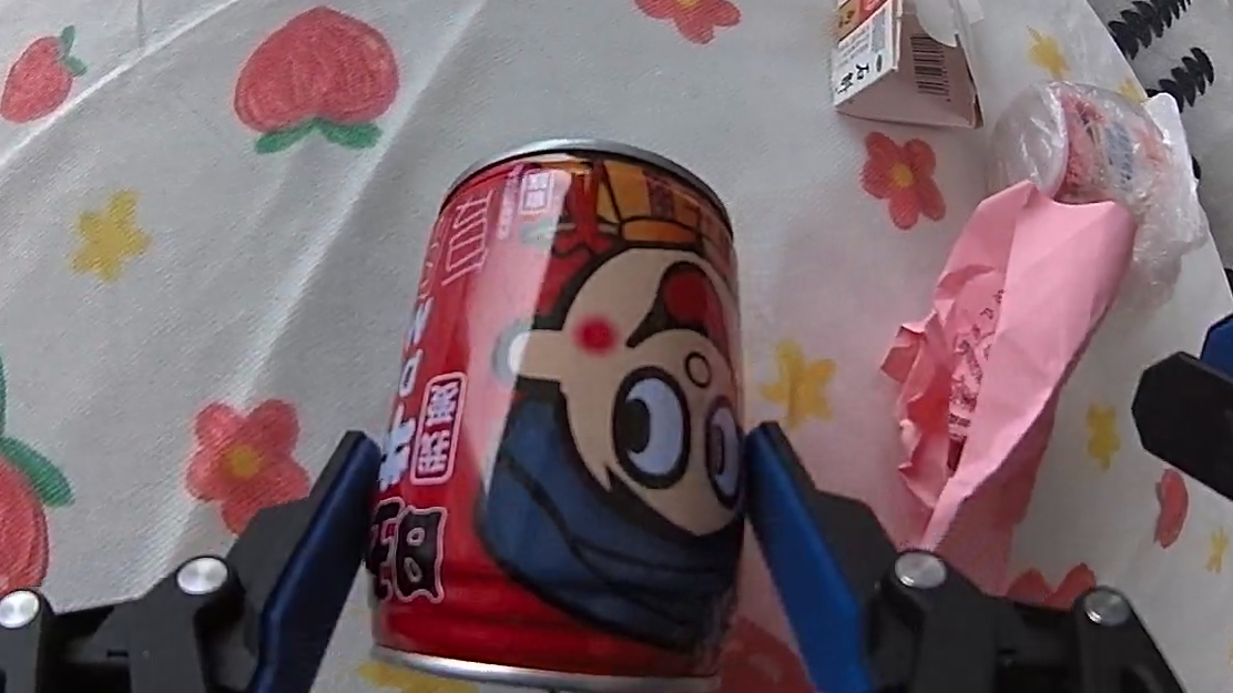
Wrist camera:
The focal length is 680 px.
Q1. Give your best guess for how wide the red can is. I need it in m. Round it.
A1. 0.06 meters.

Q2. How far does the camera sit from the red can, in m? Round it.
A2. 0.09 meters.

